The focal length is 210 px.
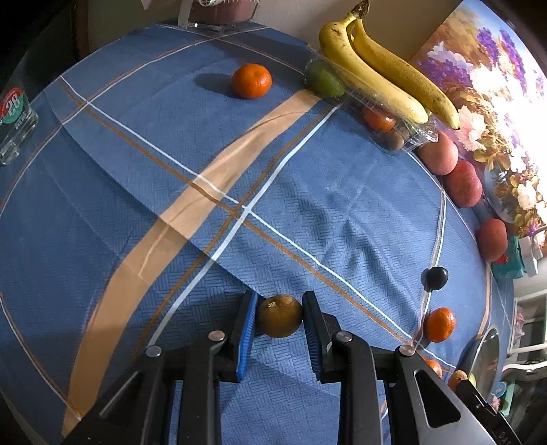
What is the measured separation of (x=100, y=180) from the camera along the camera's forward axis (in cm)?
11.3

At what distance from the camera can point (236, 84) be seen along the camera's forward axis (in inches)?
6.21

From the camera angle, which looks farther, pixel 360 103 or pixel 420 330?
pixel 360 103

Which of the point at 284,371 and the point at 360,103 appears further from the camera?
the point at 360,103

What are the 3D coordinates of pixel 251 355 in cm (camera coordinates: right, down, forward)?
(-1.6, 7.1, 11.6)

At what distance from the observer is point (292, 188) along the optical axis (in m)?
0.156

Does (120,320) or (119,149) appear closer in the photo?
(120,320)

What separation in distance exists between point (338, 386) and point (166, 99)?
0.951ft

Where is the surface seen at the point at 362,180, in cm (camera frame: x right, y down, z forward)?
(8.1, -5.7, 18.3)

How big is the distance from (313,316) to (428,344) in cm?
17.4

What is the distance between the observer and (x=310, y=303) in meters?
0.106

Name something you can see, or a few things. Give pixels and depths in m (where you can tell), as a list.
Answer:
- small brown round fruit (279,316): 0.108 m
- clear plastic tray (386,113)
- glass (13,123)

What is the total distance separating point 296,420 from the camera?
10.9 cm

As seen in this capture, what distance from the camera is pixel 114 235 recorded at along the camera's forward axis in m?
0.109

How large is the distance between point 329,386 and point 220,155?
0.627ft

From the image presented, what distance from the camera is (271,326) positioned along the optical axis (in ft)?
0.352

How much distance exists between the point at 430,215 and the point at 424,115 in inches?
4.96

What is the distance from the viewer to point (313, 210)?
6.10 inches
